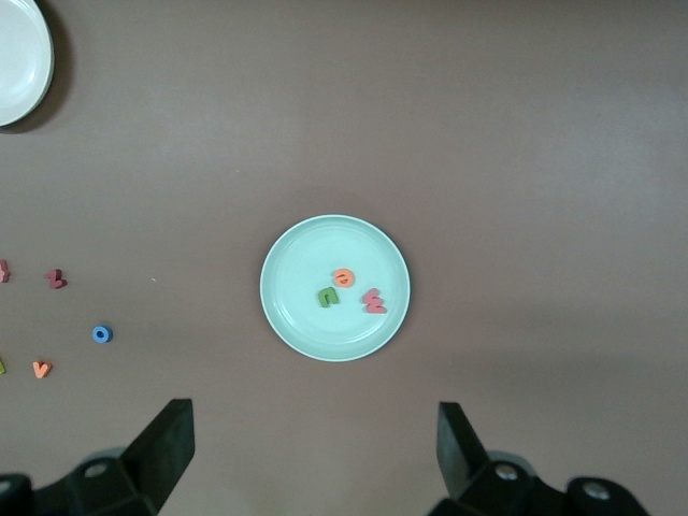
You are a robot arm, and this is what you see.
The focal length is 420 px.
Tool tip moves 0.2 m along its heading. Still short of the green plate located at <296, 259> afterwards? yes
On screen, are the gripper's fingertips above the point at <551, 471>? yes
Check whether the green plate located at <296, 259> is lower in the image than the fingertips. no
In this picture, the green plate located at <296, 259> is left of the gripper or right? left
